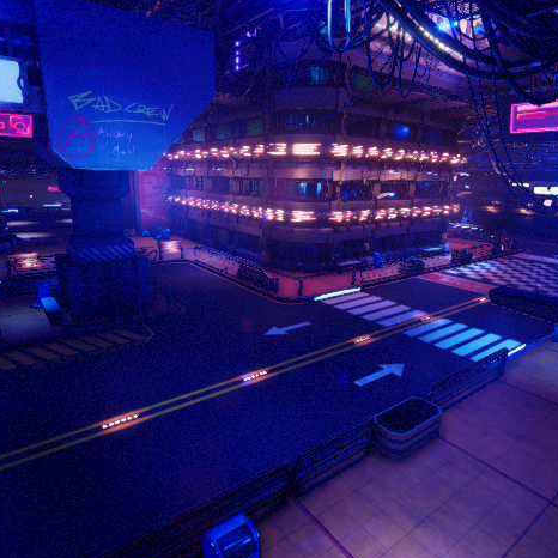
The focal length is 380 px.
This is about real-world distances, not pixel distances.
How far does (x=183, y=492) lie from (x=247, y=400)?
4.27m

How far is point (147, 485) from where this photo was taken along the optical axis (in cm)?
929

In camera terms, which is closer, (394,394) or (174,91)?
(394,394)

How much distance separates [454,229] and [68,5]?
57.6m

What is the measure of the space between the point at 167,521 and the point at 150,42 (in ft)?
57.1

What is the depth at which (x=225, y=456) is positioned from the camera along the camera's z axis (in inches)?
410

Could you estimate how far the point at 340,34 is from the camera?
26.6 m

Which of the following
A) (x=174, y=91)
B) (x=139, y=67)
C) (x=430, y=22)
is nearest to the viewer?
(x=430, y=22)

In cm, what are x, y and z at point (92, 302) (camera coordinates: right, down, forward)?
(-903, 114, 1799)

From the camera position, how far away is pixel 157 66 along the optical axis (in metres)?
16.4

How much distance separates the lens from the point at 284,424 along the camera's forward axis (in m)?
12.0

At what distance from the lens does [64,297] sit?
1991 cm

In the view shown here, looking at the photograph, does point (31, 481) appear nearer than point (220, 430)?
Yes

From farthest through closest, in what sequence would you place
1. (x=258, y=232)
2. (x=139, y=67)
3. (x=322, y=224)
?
(x=258, y=232)
(x=322, y=224)
(x=139, y=67)

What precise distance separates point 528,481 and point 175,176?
4253cm

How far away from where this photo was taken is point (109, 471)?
9.65 metres

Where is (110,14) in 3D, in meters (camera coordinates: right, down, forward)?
(-6.65, -10.38, 14.91)

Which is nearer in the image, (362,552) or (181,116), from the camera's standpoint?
(362,552)

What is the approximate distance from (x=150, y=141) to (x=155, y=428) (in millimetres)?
12156

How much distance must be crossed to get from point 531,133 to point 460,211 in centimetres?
3071

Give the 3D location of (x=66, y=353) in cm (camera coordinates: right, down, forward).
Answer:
(-907, 319, 1573)

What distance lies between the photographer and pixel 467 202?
65.6 meters

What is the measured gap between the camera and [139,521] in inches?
327
